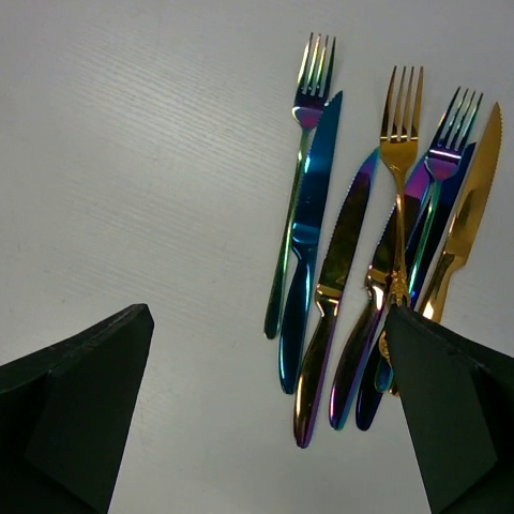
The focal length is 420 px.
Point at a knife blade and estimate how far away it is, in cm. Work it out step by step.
Position in the image: (308, 214)
Opposite edges: (281, 387), (326, 105)
Size in the image = √((326 − 281)² + (387 − 105)²) = 286 px
Actual size ≈ 20.0 cm
Depth = focal length × actual size ÷ size in the image = 420 × 20.0 ÷ 286 = 29.4 cm
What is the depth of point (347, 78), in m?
0.299
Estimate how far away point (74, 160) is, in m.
0.303
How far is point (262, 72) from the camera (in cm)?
30.1
